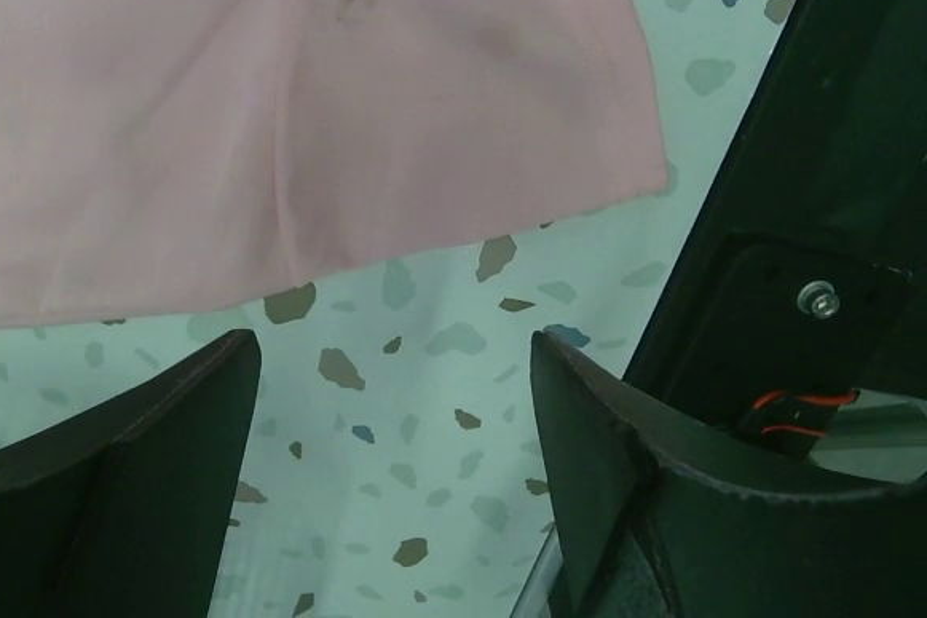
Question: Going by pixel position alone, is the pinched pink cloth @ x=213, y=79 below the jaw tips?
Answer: no

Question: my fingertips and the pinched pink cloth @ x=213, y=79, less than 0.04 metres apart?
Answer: no

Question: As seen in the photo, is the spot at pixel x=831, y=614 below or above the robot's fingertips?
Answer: below

